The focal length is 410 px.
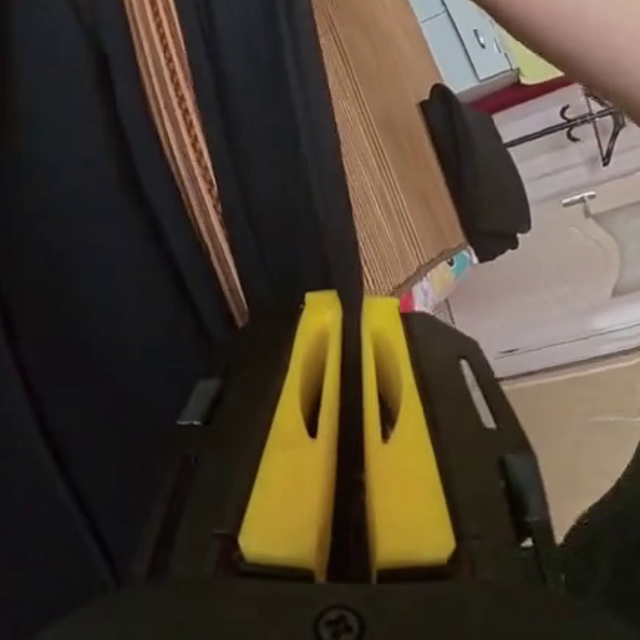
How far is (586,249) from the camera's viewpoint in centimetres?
212.1

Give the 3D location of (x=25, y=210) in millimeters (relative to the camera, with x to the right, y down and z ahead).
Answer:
(-133, -47, 157)

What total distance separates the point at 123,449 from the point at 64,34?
222mm

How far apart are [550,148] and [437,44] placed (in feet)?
2.957

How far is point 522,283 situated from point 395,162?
2.130m

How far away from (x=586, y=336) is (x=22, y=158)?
279.1cm

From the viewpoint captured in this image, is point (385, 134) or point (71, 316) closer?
point (71, 316)

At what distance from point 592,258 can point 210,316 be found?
8.375ft

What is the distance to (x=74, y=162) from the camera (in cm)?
17.8

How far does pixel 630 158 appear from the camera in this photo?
5.991 feet

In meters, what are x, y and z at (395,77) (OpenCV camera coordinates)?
(0.139, -0.465, 0.705)

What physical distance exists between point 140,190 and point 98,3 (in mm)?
134

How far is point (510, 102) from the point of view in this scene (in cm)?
200.3

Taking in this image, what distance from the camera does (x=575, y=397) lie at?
4.523ft

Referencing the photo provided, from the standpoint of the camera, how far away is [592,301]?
2.192 metres

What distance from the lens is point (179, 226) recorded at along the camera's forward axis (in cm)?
22.4

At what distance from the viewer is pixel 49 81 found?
16.8cm

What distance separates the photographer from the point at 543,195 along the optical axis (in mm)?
2154

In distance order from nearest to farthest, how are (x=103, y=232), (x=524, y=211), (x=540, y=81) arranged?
(x=103, y=232) → (x=524, y=211) → (x=540, y=81)

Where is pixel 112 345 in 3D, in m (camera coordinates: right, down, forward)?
(-0.098, 0.013, 0.184)

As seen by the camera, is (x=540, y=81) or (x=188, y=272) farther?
(x=540, y=81)

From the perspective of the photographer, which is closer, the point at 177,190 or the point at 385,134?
the point at 177,190

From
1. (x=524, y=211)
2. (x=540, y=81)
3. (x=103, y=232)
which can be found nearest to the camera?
(x=103, y=232)
